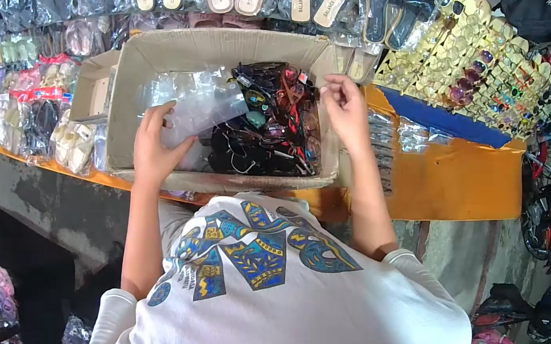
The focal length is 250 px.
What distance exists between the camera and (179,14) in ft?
1.996

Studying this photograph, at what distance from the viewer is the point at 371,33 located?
1.699 feet

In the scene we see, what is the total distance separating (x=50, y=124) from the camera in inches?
26.37

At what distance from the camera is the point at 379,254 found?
0.422m

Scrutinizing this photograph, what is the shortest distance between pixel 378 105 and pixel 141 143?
844 mm

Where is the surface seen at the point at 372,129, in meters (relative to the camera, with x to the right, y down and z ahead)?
(0.373, -0.155, 0.879)

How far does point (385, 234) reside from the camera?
42.9 centimetres

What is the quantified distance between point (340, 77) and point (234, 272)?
0.379 meters

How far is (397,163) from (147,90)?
92.3cm

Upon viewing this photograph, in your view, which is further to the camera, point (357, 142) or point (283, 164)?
point (283, 164)

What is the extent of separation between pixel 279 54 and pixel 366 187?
426 mm

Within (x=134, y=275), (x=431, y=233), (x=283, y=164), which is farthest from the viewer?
(x=431, y=233)

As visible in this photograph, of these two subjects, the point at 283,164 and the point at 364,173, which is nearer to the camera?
the point at 364,173

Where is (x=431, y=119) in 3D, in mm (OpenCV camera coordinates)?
(705, -218, 928)

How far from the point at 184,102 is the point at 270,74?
259mm

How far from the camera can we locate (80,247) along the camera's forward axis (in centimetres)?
127.6

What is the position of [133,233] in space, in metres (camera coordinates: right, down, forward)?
(-0.252, 0.116, 0.383)

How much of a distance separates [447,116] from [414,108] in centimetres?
19.5

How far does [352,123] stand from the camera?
409 mm

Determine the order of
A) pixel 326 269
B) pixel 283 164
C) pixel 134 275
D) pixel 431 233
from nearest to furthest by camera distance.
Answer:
1. pixel 326 269
2. pixel 134 275
3. pixel 283 164
4. pixel 431 233

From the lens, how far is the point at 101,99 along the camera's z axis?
2.147ft

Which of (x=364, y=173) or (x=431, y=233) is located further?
(x=431, y=233)

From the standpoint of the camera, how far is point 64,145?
61.5cm
